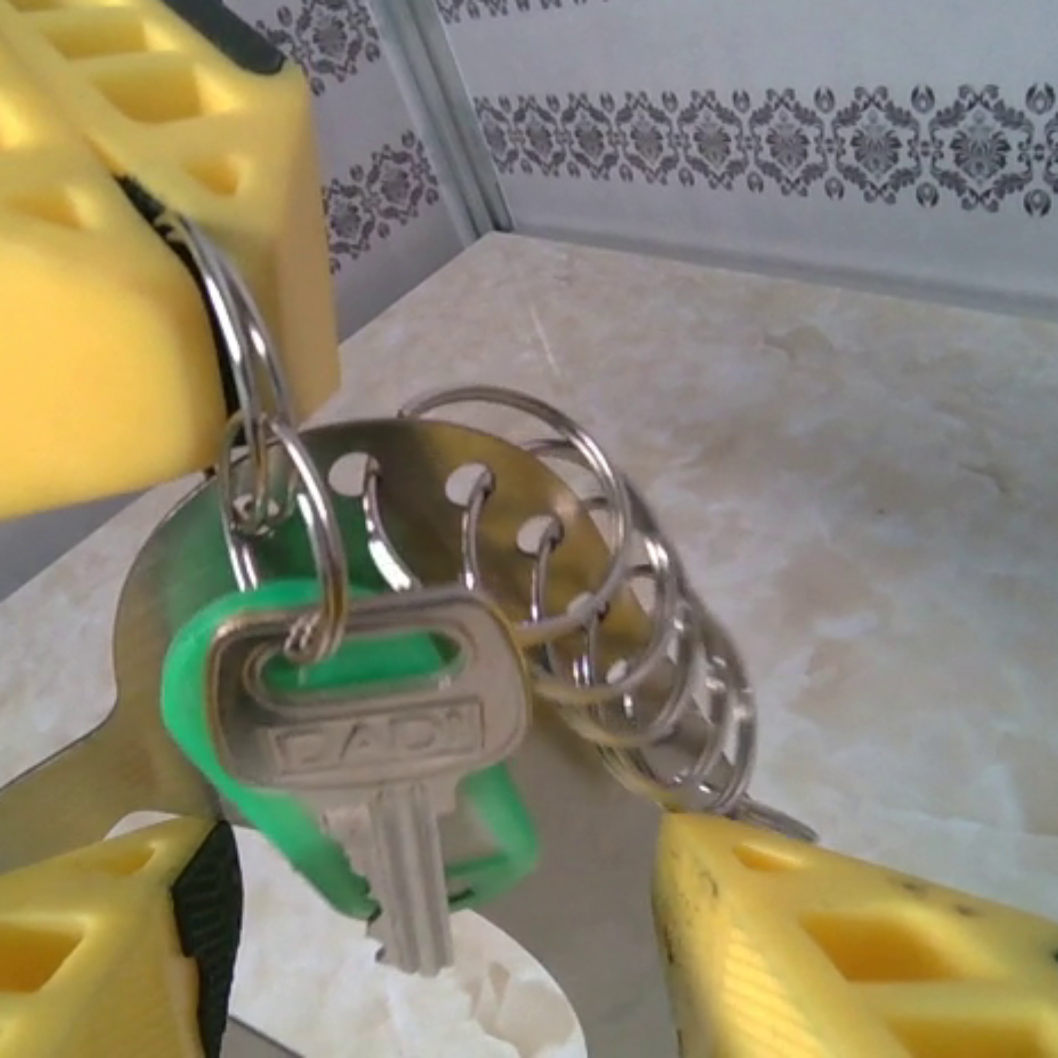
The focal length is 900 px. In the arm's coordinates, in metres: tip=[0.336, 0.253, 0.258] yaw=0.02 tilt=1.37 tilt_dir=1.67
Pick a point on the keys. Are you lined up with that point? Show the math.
Keys: pixel (371, 736)
Going straight down, the gripper lands at: (445, 858)
Gap right in the picture ≈ 0.001 m
Gap up in the picture ≈ 0.000 m
Picture right, in the arm's axes = (cos(yaw), sin(yaw)) = (cos(0.02), sin(0.02)) = (1.000, 0.020)
Picture up, in the arm's axes = (-sin(yaw), cos(yaw)) = (-0.020, 1.000)
Move = gap right × picture right + gap up × picture up = 0.001 × (1.000, 0.020) + 0.000 × (-0.020, 1.000) = (0.001, 0.000) m
Goal = tip + move = (0.336, 0.253) + (0.001, 0.000) = (0.337, 0.253) m
Distance to move = √(0.001² + 0.000²) = 0.001 m
Lined up (within 0.02 m)? 0.001 < 0.02, so yes
